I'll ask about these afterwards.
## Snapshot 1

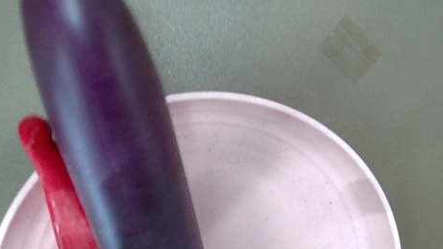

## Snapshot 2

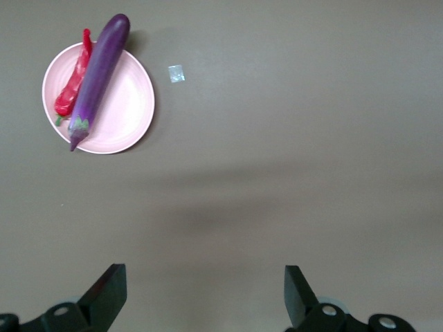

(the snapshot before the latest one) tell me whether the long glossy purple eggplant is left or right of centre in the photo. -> left
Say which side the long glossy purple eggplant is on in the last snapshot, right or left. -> left
